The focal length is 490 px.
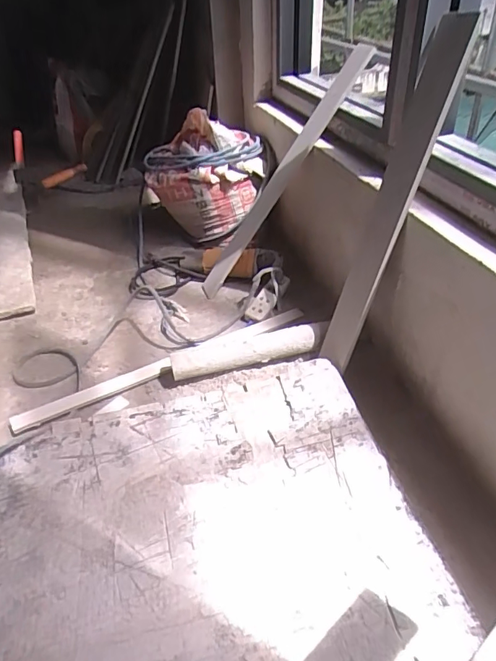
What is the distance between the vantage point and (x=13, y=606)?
58.7 cm

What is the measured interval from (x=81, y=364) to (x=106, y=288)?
0.802ft

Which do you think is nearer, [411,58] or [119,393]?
[411,58]

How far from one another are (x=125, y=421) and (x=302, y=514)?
1.026 feet

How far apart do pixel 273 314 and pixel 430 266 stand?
40.0cm

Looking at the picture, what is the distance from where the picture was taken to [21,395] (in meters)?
0.897

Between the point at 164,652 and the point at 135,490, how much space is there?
0.696 feet

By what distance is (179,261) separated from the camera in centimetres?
115.7

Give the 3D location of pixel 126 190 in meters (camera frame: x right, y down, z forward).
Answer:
(-0.383, -0.442, 1.535)

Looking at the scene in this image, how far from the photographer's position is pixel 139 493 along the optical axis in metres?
0.694

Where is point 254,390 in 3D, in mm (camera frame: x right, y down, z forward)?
(11, 100, 820)

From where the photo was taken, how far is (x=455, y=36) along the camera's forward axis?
0.602 meters

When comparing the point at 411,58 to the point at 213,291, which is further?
the point at 213,291

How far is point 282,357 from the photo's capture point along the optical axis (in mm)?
898

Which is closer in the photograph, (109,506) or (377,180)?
(109,506)

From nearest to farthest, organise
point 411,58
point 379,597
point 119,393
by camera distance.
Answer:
point 379,597 < point 411,58 < point 119,393

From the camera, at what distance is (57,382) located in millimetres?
909

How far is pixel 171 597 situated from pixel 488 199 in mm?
630

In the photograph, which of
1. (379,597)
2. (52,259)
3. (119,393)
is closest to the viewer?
(379,597)

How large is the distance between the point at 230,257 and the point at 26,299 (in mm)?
466

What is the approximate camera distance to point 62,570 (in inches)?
24.27

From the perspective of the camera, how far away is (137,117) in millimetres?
1392

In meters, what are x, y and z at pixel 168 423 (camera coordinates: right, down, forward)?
(-0.126, 0.148, 0.774)
